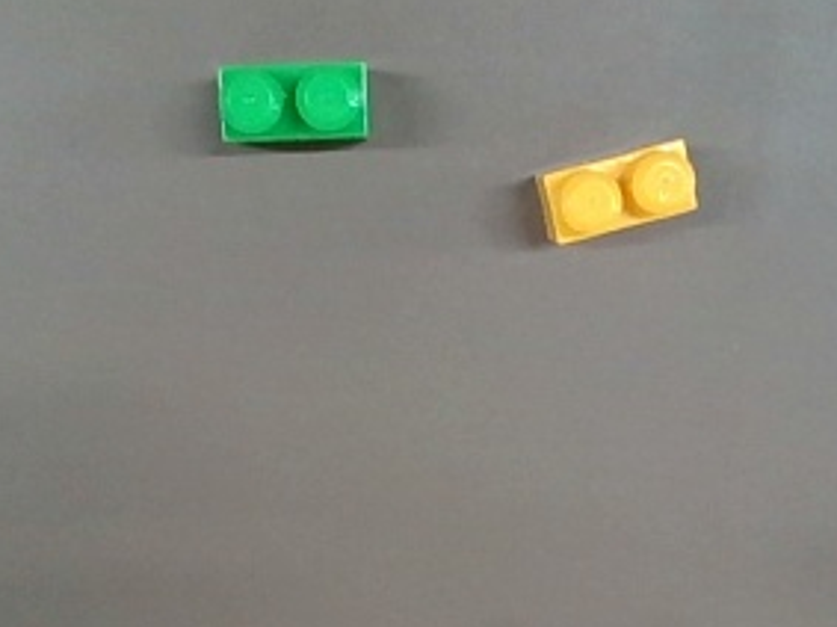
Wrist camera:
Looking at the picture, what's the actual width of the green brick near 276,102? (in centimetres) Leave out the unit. 3.3
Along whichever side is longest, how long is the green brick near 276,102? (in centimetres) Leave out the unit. 6.1
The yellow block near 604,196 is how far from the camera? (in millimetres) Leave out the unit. 485
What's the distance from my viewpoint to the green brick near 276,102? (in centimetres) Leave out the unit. 47.1
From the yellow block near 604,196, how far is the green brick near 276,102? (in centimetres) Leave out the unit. 14.3
